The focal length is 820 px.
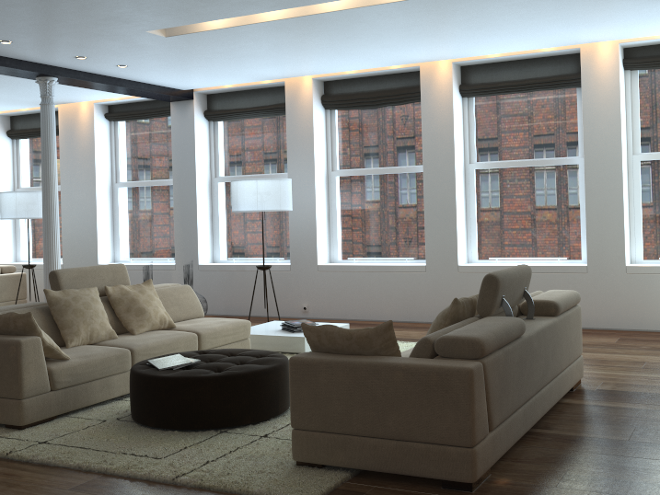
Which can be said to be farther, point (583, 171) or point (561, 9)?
point (583, 171)

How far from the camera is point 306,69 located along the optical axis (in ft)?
30.9

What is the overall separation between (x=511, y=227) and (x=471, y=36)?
248 centimetres

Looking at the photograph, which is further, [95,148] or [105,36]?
[95,148]

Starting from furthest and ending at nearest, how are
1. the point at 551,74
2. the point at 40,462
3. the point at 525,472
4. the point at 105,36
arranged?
the point at 551,74 → the point at 105,36 → the point at 40,462 → the point at 525,472

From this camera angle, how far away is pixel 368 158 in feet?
33.4

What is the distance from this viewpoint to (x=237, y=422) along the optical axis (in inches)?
200

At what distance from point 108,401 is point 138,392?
856 millimetres

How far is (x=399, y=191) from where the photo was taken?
9964 millimetres

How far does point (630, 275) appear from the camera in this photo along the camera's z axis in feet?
27.6

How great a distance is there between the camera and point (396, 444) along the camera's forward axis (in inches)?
158

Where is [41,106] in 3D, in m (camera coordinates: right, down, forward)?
(-3.15, -1.55, 8.98)

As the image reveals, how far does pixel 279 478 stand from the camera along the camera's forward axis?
411 cm

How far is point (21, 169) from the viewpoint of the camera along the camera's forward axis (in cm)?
1309

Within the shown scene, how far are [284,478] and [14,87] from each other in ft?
25.7

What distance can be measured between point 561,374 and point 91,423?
3.07 metres

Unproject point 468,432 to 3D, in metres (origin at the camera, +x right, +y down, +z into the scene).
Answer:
(0.64, 0.86, 3.83)

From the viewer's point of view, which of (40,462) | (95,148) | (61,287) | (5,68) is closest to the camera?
(40,462)

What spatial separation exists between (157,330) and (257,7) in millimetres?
2772

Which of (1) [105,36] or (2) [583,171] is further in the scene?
(2) [583,171]

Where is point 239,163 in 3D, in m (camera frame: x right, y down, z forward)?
(-1.22, -1.15, 11.10)

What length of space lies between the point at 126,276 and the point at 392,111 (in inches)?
169

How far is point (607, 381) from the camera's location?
20.0 feet
